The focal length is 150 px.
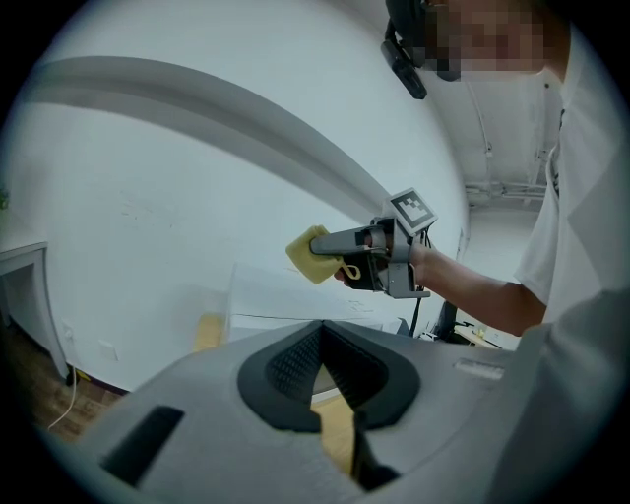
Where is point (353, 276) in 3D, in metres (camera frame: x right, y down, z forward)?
(0.057, 0.039, 0.224)

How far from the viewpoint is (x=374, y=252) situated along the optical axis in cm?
19.6

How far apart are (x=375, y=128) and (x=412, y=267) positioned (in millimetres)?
731

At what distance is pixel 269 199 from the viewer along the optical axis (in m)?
0.549

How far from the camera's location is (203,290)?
469 millimetres

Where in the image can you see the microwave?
[286, 299]

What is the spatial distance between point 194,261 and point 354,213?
0.766 m

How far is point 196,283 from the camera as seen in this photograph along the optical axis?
0.454 metres

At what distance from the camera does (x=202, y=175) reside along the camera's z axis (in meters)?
0.411

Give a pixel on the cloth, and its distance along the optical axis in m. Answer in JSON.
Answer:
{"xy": [312, 255], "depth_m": 0.217}

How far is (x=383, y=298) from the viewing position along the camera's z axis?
103.4 centimetres

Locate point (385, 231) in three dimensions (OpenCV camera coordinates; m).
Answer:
(0.096, -0.026, 0.197)

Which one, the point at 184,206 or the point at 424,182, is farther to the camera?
the point at 424,182

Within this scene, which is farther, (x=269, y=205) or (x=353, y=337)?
(x=269, y=205)

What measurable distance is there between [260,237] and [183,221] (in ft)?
0.940

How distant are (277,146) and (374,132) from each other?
1.497 feet

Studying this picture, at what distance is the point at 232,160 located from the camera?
0.453 m

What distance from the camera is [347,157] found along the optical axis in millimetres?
529
